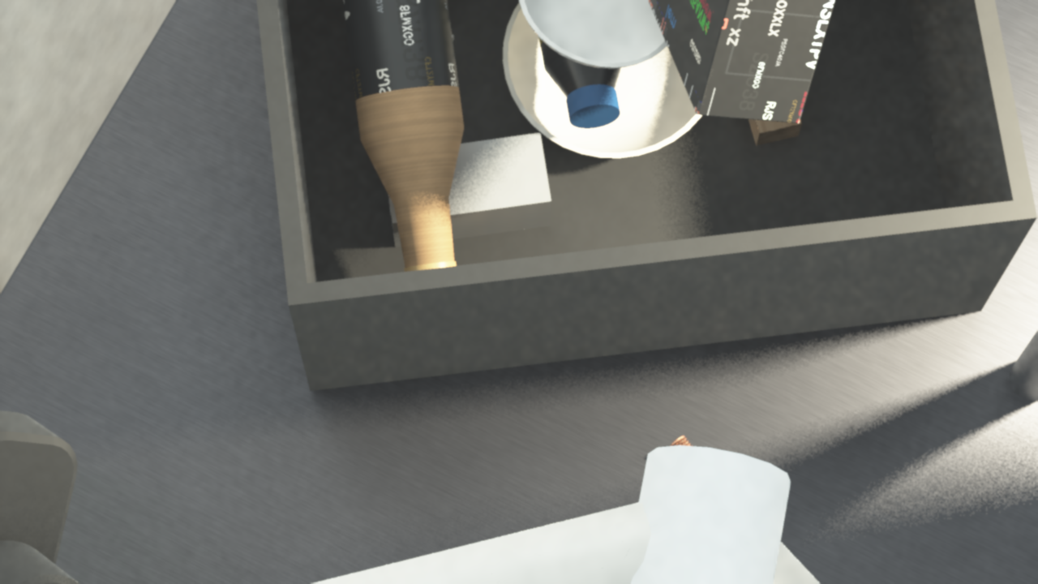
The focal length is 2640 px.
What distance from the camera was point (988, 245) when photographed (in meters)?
1.443

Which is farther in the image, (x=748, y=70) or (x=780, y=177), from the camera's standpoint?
(x=780, y=177)

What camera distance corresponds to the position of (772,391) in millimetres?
1553

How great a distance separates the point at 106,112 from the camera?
8.045 feet

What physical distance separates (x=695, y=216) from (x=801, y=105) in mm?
198

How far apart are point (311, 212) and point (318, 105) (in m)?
0.069

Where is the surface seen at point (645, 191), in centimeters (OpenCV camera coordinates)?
(7.6, -6.0, 158.6)

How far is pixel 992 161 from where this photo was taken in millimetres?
1447

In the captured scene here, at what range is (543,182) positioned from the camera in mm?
1540

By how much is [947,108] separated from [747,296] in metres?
0.177

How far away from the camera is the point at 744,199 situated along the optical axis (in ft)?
5.200

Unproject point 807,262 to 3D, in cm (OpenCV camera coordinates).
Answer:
(15.6, -1.6, 143.1)

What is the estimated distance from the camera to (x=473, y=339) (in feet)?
4.893

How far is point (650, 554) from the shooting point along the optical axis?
1.117 meters

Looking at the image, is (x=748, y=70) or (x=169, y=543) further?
(x=169, y=543)

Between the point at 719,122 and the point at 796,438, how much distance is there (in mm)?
200

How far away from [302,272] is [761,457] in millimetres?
313

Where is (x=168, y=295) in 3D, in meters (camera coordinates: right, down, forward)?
(-0.208, 0.002, 1.567)

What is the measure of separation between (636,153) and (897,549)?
276 mm

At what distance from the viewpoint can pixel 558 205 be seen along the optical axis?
1583 millimetres
